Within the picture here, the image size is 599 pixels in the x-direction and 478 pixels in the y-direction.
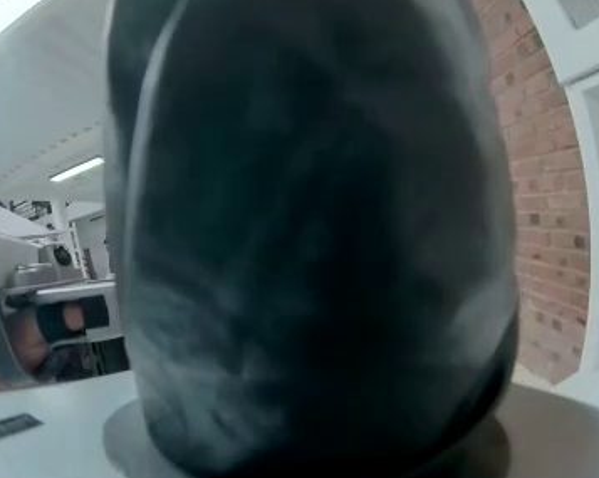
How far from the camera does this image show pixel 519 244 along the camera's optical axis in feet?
2.421

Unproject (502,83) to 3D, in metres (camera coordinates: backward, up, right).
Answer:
(-0.610, 0.516, 0.674)

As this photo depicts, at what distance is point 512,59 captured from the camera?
531 mm

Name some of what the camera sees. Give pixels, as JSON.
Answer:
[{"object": "umbrella", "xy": [307, 193]}]

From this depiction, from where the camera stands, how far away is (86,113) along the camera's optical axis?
7.904ft

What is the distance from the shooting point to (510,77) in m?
0.569

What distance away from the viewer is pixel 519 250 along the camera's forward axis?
2.441 feet

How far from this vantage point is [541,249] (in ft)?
2.094

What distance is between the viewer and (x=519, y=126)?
0.611 meters

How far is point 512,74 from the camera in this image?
556 millimetres
